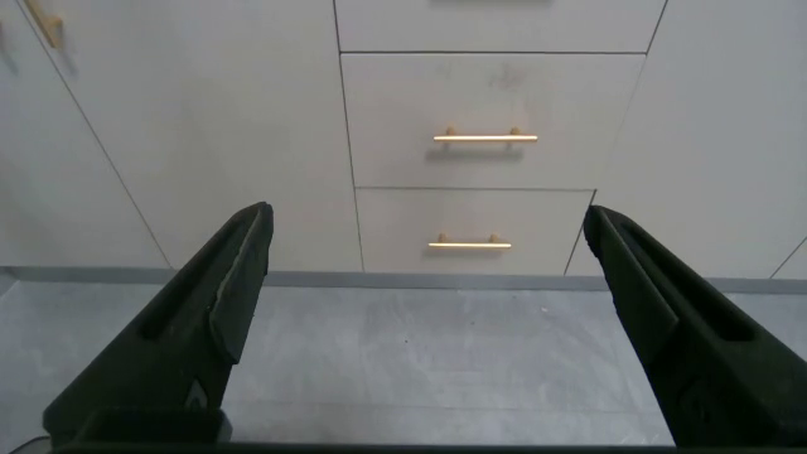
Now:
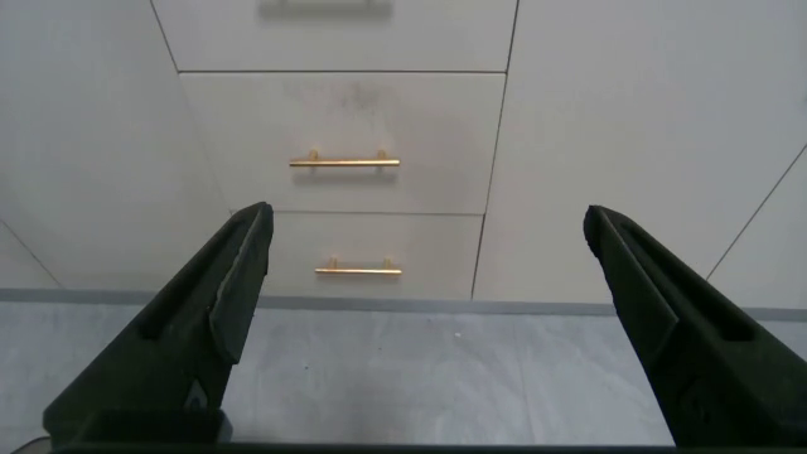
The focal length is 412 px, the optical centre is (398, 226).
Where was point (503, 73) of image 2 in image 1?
[644, 54]
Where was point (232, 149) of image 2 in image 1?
[374, 127]
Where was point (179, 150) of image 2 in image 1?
[322, 129]
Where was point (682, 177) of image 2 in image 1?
[787, 151]
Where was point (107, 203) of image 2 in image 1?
[237, 182]
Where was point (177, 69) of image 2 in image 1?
[339, 50]
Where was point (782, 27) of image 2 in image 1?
out of view
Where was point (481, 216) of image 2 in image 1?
[592, 191]
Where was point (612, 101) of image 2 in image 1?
[737, 79]
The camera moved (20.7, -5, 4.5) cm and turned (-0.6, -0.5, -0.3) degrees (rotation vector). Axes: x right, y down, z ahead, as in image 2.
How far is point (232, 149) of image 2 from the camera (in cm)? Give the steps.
In image 1: (374, 127)
Lens distortion: small
With the camera's turn undone = (374, 127) rotated by (0.6, 0.5, 0.3) degrees = (378, 122)
Shift in x = 378 - 232 = 146 px
Pixels from centre = 378 - 398 = -20 px
Depth = (focal length * move right - pixels from centre * move ahead) / shift = (412 * 20.7 - (-20) * 4.5) / 146 = (8528.4 - (-90)) / 146 = 8618.4 / 146 = 59.0 cm
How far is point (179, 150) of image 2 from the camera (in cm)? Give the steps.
In image 1: (322, 129)
Lens distortion: small
With the camera's turn undone = (322, 129) rotated by (0.6, 0.5, 0.3) degrees = (326, 124)
Shift in x = 326 - 179 = 147 px
Pixels from centre = 326 - 398 = -72 px
Depth = (focal length * move right - pixels from centre * move ahead) / shift = (412 * 20.7 - (-72) * 4.5) / 147 = (8528.4 - (-324)) / 147 = 8852.4 / 147 = 60.2 cm
